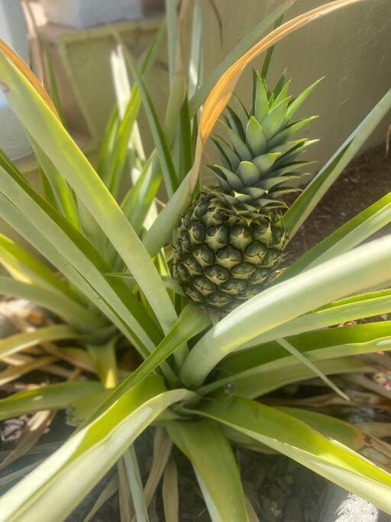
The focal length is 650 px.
The pineapple crown at x=260, y=150 measures 9.4cm across.
Between the pineapple crown at x=260, y=150 and the pineapple at x=243, y=204, the physically larger object is the pineapple.
The camera is separated from the pineapple crown at x=260, y=150 by 63.3cm.
